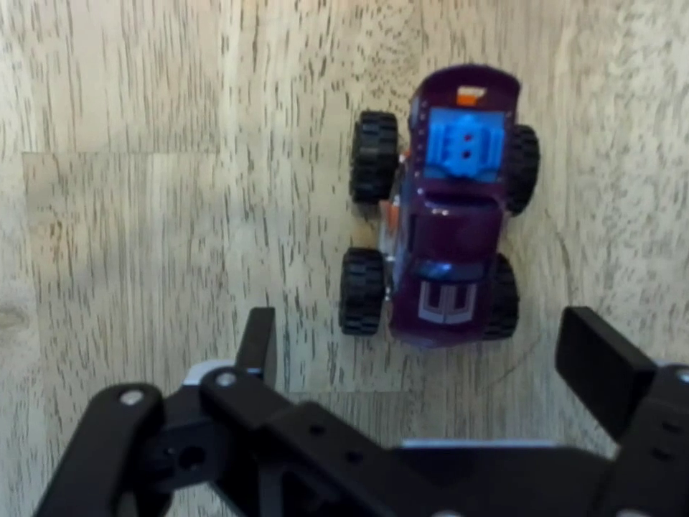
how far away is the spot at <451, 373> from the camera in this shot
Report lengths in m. Around 0.183 meters
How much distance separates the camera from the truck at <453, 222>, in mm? Around 123 millimeters
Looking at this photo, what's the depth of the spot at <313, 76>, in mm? Around 164 millimeters
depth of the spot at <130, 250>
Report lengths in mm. Around 170 millimeters
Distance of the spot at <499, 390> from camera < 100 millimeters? No
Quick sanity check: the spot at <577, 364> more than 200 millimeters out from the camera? No
